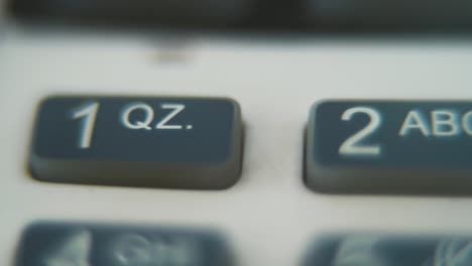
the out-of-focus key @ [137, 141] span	13mm
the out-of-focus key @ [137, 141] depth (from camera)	62mm
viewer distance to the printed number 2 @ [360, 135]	61mm
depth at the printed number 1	64mm
